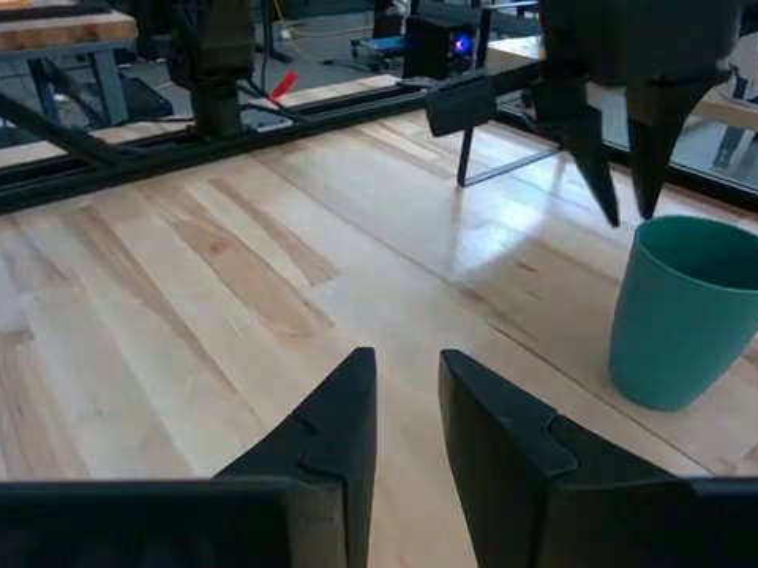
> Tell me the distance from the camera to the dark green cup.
~10 inches
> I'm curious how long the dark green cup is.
~5 inches
